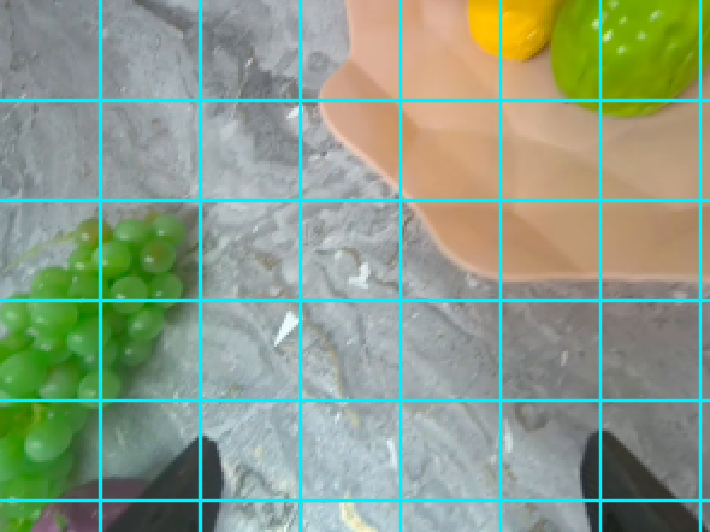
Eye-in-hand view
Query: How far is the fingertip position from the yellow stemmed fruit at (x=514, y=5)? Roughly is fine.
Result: 20 cm.
